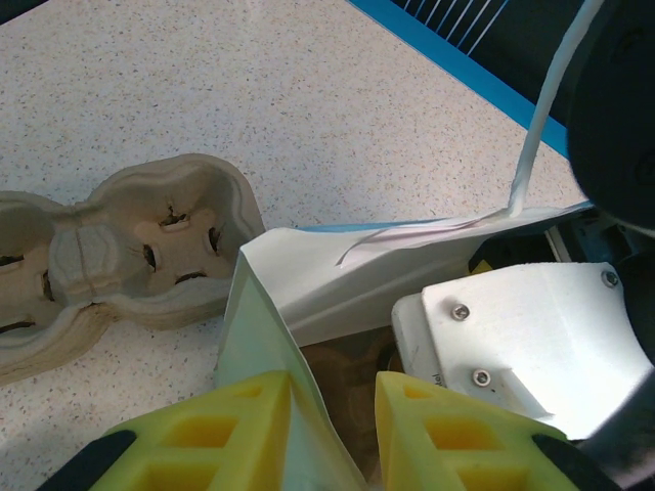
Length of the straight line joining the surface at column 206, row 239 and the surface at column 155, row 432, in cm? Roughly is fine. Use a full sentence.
The estimated distance from the surface at column 155, row 432 to the surface at column 206, row 239 is 24 cm.
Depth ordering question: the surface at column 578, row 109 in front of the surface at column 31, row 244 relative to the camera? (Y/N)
Y
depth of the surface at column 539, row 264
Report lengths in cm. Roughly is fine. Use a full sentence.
Measured from the camera, the surface at column 539, row 264 is 13 cm away.
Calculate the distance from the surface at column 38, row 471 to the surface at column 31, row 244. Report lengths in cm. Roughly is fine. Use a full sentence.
The estimated distance from the surface at column 31, row 244 to the surface at column 38, row 471 is 15 cm.
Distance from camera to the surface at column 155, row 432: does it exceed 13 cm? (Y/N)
N
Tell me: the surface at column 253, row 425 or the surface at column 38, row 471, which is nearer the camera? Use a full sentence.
Between the surface at column 253, row 425 and the surface at column 38, row 471, the one more in the foreground is the surface at column 253, row 425.
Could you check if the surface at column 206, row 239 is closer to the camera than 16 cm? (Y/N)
N
